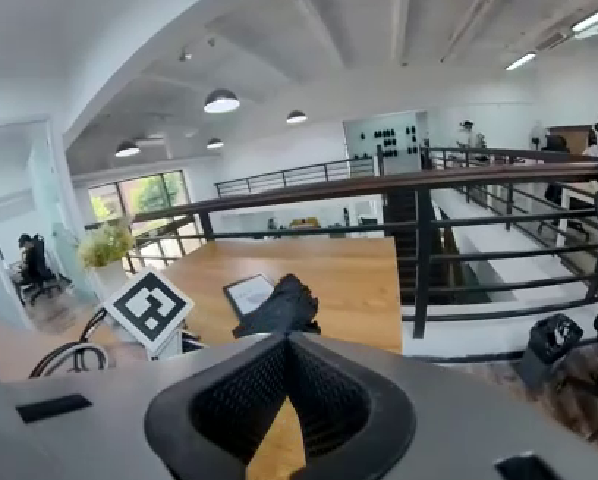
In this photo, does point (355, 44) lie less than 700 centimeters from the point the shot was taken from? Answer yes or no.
yes
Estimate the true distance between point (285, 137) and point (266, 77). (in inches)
about 92.3 inches
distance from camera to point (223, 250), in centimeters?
about 107.2 centimeters
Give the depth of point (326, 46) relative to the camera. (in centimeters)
about 380.8 centimeters
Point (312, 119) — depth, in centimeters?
about 619.4 centimeters
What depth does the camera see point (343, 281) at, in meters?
about 0.664 meters
